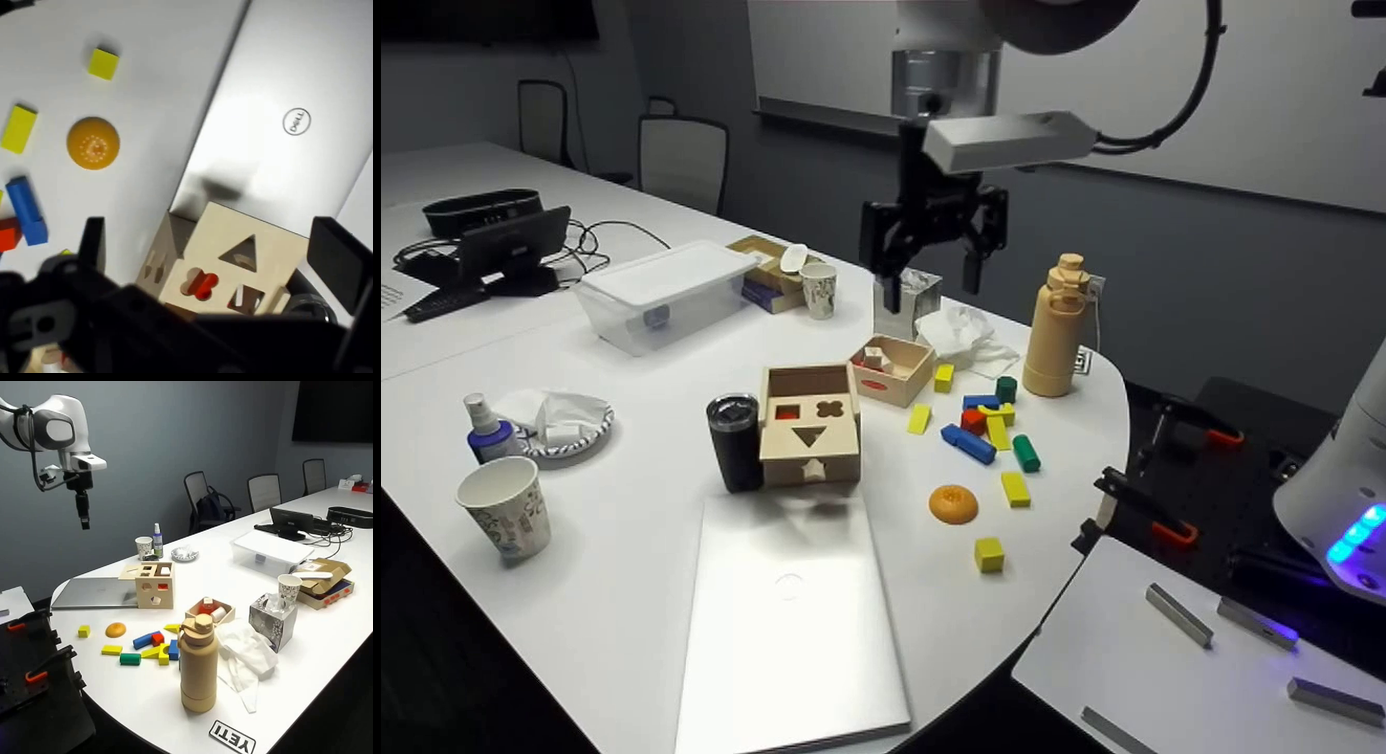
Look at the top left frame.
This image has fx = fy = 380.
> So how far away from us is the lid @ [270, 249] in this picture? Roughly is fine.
It's 17 in away.
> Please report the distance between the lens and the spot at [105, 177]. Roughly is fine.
20 in from the camera.
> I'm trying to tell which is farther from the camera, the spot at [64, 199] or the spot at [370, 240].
That would be the spot at [370, 240].
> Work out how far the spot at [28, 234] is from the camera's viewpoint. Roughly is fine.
It's roughly 20 in from the lens.
